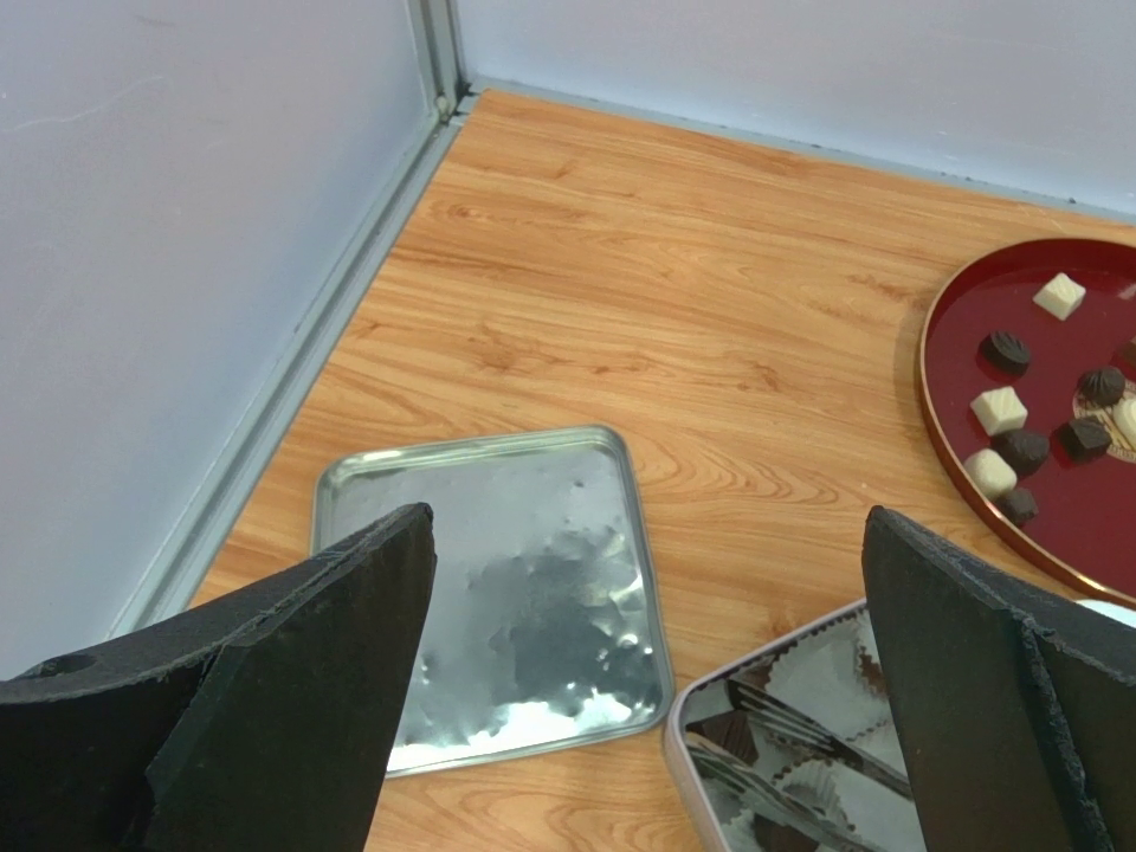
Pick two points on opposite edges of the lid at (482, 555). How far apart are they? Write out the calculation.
True size ≈ 19.1 cm
Edge pixels: (462, 439), (517, 757)
Size in the image = √((517 - 462)² + (757 - 439)²) = 323 px
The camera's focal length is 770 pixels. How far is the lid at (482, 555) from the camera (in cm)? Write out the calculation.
Distance = focal length × true size / size in the image = 770 × 19.1 / 323 = 45.5 cm
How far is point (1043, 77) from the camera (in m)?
0.583
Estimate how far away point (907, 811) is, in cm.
35.9
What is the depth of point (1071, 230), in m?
0.632
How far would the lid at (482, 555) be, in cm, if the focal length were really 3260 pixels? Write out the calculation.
Distance = focal length × true size / size in the image = 3260 × 19.1 / 323 = 192.8 cm
